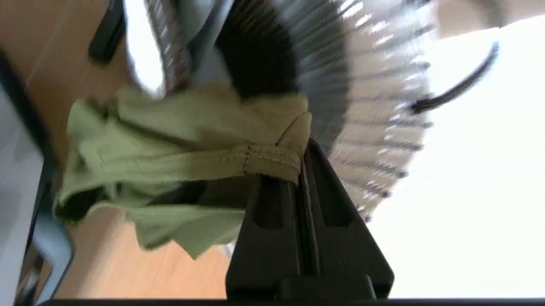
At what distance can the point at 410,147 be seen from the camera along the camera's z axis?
13.87 inches

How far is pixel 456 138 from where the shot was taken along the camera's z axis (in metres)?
0.666

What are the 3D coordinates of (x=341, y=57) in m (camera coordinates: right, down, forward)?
(0.114, -0.161, 0.457)

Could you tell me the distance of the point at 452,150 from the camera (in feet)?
2.188

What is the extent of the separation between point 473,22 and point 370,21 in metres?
0.493

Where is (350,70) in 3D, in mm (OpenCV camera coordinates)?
(127, -137, 449)

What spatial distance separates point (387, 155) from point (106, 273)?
629mm

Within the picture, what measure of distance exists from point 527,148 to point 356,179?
16.47 inches

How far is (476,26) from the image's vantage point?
667mm

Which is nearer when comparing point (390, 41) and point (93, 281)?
point (390, 41)

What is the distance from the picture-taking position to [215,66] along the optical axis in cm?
62.4

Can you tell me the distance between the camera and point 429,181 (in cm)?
69.4

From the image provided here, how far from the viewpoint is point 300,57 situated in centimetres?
55.4

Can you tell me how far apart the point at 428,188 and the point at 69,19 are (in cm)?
84.5

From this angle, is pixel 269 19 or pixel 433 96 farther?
pixel 269 19

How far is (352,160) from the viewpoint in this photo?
413mm

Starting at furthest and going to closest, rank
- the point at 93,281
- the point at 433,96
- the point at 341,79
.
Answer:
the point at 93,281 > the point at 341,79 > the point at 433,96

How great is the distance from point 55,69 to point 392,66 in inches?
22.35

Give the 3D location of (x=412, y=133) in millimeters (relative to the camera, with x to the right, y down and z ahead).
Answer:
(180, -28, 354)

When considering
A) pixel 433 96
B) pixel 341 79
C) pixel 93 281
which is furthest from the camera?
pixel 93 281

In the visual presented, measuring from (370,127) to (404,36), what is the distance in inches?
5.10

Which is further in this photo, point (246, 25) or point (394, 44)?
point (246, 25)

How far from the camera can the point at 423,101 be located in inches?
13.58
